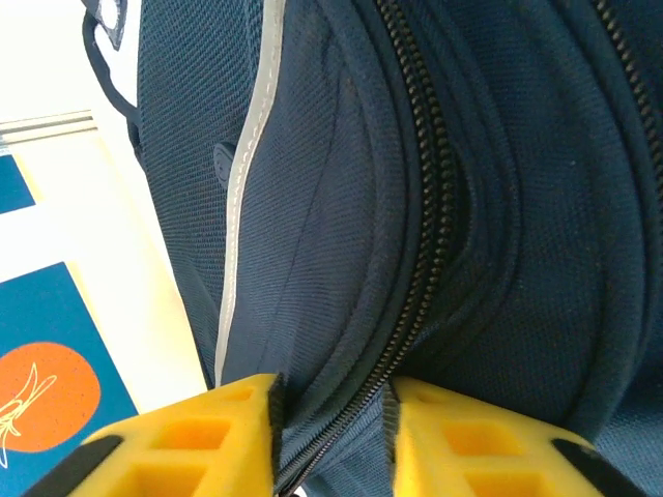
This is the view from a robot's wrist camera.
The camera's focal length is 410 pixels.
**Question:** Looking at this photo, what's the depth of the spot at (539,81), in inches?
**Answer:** approx. 2.6 in

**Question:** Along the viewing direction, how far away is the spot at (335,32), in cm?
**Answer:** approx. 7.0 cm

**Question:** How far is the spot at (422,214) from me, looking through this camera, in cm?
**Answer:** approx. 7.3 cm

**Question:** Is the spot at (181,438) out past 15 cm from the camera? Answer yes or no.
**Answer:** no

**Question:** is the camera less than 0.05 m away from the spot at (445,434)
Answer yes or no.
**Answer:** no

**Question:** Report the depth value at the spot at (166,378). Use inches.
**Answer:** approx. 28.4 in

